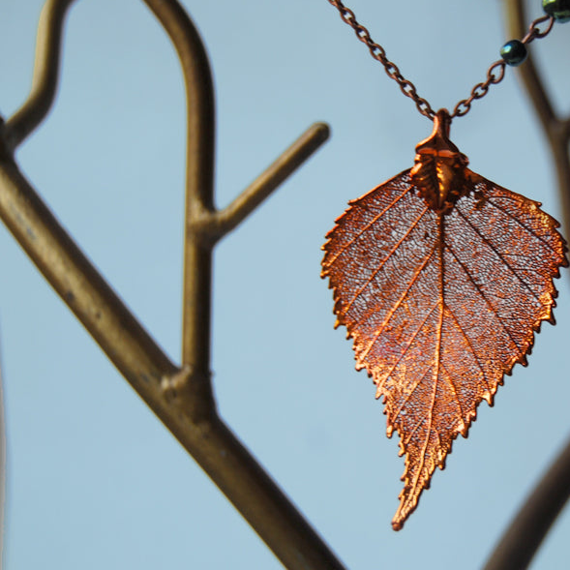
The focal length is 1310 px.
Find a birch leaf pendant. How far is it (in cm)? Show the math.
Position in the image: (441, 295)
Edges: (401, 527), (447, 112)
Span in the image = sqrt((447 - 401)^2 + (527 - 112)^2) = 418 px
Actual span ≈ 6.0 cm
Distance = focal length * actual span / span in the image = 1310 * 6.0 / 418 = 18.8 cm
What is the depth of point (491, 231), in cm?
18.8
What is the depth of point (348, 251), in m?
0.19
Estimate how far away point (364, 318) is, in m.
0.19
